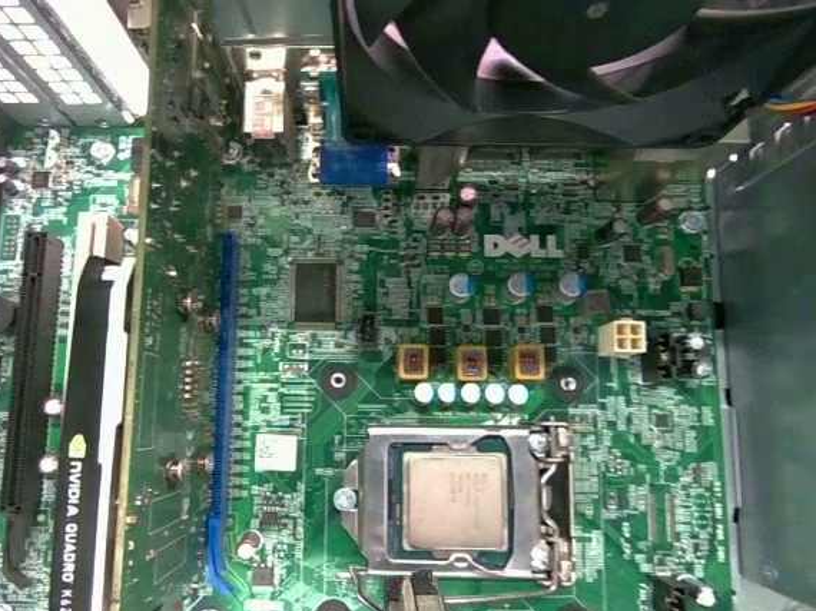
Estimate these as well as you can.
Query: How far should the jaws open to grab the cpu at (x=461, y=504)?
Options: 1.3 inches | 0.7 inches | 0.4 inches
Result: 1.3 inches
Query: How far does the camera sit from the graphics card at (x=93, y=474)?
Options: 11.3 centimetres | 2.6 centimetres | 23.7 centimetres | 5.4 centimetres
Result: 11.3 centimetres
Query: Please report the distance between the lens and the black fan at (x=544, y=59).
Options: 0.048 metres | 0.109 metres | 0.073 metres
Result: 0.109 metres
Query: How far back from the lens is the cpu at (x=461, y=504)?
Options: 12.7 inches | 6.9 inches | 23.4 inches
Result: 6.9 inches
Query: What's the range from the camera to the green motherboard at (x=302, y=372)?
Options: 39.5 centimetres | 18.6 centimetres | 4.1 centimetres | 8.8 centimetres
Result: 18.6 centimetres
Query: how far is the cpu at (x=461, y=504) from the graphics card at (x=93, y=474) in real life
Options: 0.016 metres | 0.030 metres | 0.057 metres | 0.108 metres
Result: 0.108 metres
